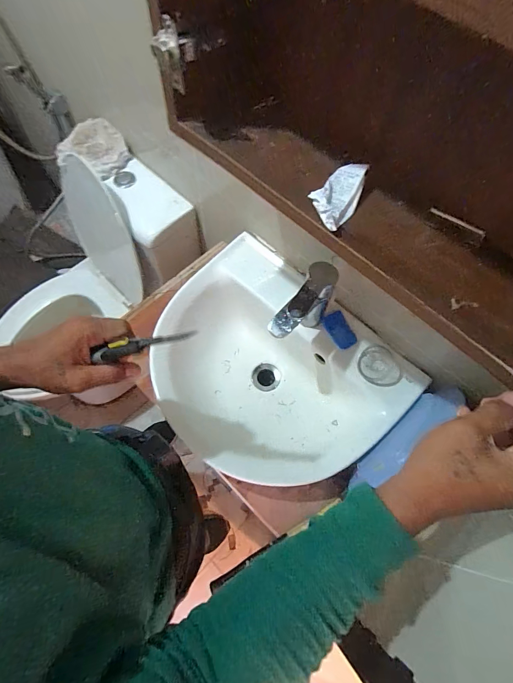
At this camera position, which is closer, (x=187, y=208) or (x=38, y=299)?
(x=187, y=208)

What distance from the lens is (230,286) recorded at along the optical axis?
73.6 centimetres

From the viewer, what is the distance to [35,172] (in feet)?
4.688

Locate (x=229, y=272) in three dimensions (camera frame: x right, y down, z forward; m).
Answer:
(-0.057, -0.144, 0.724)

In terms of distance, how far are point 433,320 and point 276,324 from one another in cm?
26.0

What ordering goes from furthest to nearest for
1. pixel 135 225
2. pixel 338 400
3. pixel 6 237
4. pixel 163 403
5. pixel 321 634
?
1. pixel 6 237
2. pixel 135 225
3. pixel 338 400
4. pixel 163 403
5. pixel 321 634

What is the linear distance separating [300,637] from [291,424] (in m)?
0.442

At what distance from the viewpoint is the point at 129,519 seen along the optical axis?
0.380m

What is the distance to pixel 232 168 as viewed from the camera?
40.8cm

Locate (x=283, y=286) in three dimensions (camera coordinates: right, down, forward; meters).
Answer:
(0.056, -0.116, 0.726)

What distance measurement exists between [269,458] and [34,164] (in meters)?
1.529

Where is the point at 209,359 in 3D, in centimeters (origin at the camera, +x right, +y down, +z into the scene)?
(-10.1, 4.0, 75.1)

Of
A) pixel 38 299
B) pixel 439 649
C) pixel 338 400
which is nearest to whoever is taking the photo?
pixel 439 649

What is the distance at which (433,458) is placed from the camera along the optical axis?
29.2 centimetres

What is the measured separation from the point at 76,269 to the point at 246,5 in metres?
0.872

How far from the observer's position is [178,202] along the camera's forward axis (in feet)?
2.704

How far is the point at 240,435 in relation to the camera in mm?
644

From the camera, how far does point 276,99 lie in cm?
51.3

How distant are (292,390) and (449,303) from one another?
1.443 ft

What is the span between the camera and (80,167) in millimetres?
809

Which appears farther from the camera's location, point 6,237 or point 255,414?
point 6,237

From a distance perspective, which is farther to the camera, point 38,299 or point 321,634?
point 38,299

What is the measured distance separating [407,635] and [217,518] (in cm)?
88.3
